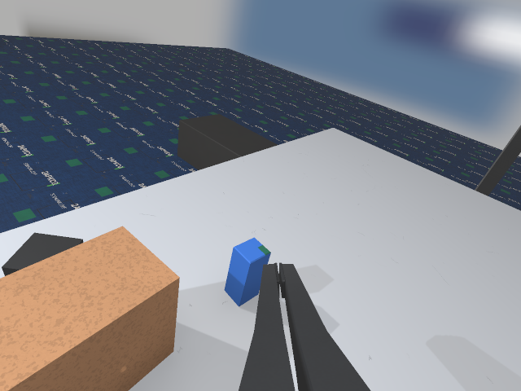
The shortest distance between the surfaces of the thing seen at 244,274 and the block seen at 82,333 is 6.2 cm.
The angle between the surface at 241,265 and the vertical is 0 deg.
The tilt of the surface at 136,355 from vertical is 0 deg.
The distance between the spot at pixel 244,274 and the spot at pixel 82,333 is 12.0 cm.
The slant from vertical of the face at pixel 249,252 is 90 deg.
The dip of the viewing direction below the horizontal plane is 33 deg.
